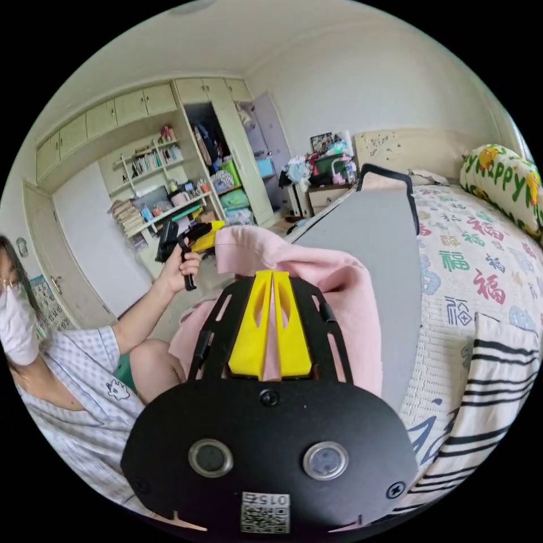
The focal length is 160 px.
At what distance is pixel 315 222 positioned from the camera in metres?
0.711

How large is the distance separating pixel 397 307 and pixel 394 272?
0.110m

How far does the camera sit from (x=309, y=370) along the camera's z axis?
57mm

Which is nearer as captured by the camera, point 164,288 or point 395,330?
point 395,330

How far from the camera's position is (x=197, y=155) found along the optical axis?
1.709 m

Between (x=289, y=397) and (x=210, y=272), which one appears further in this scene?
(x=210, y=272)

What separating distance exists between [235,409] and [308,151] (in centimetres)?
291.6

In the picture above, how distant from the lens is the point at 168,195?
182.4 cm

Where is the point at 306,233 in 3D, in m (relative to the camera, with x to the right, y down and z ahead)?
(0.143, -0.178, 0.658)

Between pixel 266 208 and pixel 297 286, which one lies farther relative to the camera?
pixel 266 208

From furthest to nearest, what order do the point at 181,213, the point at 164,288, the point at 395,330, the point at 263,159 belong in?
the point at 263,159 → the point at 181,213 → the point at 164,288 → the point at 395,330

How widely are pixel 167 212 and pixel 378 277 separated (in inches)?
89.28

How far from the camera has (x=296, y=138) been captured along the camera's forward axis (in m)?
2.030

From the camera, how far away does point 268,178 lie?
276.0 centimetres

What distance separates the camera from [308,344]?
0.224ft

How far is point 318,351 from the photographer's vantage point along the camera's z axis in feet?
0.209

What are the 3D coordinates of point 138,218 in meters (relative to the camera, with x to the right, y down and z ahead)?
(-1.658, -0.702, 1.480)

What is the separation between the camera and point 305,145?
6.656 ft

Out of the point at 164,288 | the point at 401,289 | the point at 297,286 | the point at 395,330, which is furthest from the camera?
the point at 164,288

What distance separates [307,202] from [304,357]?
2300 mm

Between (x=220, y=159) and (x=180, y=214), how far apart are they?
3.561 feet

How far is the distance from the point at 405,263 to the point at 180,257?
0.566 m

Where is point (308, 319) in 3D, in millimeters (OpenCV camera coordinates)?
(19, 23, 79)
